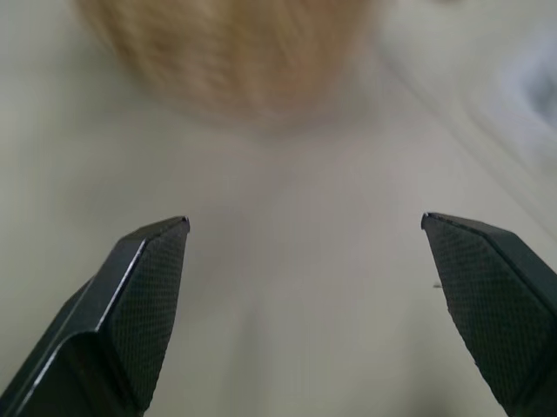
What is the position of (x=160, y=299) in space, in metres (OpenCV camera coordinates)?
(-0.026, 0.021, 0.077)

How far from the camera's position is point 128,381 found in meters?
0.06

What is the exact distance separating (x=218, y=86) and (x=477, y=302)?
161mm

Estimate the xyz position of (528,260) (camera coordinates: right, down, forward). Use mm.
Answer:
(49, 10, 66)

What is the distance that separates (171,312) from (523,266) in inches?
3.01

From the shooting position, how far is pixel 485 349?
0.239 ft

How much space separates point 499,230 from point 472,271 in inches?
0.42

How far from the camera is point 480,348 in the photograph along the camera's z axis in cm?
7.5

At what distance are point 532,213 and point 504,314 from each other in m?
0.24

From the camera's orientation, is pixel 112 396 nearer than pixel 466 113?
Yes

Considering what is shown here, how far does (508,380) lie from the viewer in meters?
0.07

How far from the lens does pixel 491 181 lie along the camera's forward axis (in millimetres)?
256

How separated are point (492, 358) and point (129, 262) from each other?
3.02 inches

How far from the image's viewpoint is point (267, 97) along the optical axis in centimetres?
20.6

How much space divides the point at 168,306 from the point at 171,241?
16 millimetres

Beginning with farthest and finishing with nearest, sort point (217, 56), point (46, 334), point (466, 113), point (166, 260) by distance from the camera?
1. point (466, 113)
2. point (217, 56)
3. point (166, 260)
4. point (46, 334)

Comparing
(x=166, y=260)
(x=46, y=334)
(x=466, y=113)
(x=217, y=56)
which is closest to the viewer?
(x=46, y=334)

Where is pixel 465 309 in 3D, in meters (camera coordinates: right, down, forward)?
(0.045, 0.024, 0.080)

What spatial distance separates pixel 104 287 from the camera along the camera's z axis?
2.44 inches

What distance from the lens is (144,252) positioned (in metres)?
0.07

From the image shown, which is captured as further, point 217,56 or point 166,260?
point 217,56

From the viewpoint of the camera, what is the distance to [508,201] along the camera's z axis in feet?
0.82

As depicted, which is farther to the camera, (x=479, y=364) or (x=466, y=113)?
(x=466, y=113)
